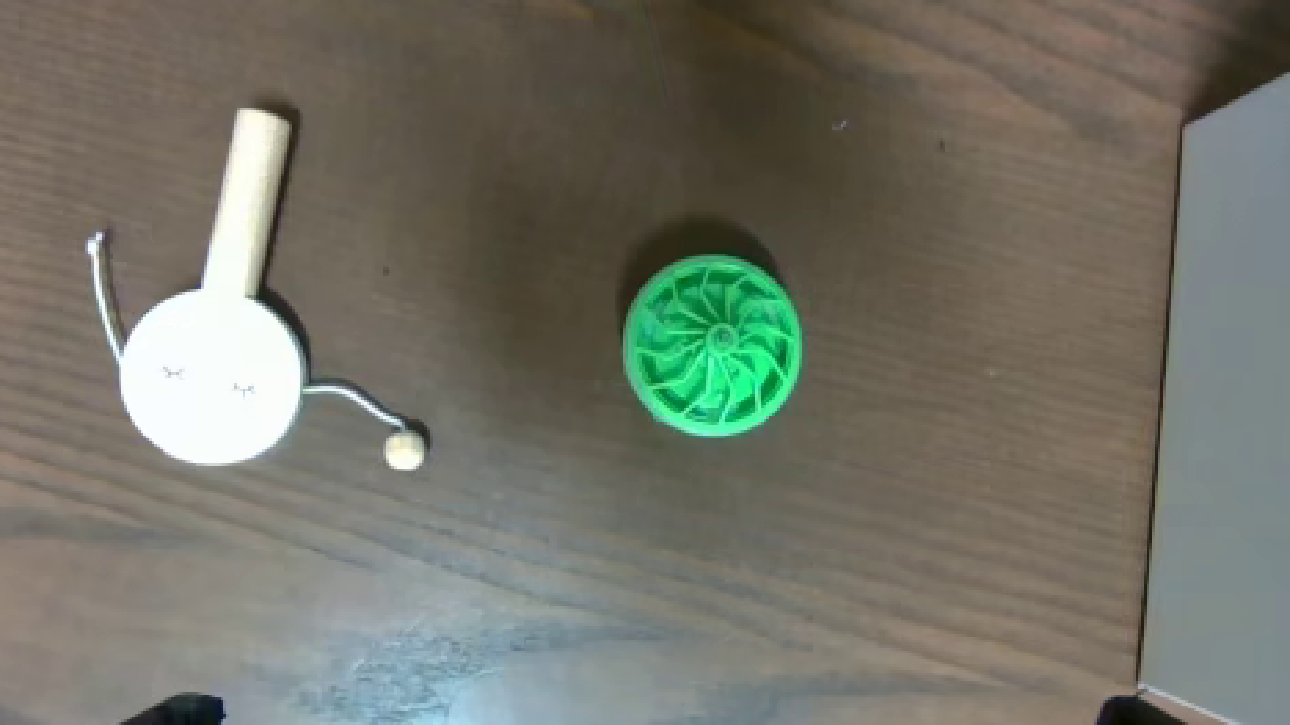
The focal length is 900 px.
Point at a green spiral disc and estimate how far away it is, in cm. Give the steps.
Pixel: (712, 329)
Opposite edges: (712, 254), (712, 436)
Size in pixels = 436 - 254 = 182 px
Actual size ≈ 5.2 cm
Distance from the camera = focal length * actual size / size in pixels = 900 * 5.2 / 182 = 25.7 cm
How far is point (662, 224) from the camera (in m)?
0.280
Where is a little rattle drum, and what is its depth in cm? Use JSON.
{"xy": [210, 359], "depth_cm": 25.6}
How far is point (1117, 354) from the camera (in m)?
0.293
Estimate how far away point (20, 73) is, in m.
0.263
